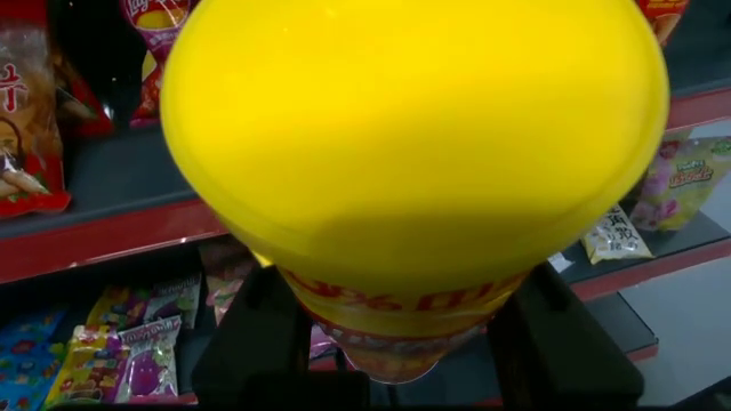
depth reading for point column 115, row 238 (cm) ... 34.8
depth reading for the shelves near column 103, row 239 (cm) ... 34.7
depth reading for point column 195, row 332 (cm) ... 70.6
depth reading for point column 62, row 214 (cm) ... 34.9
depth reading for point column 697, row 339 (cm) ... 117.6
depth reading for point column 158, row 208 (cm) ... 34.8
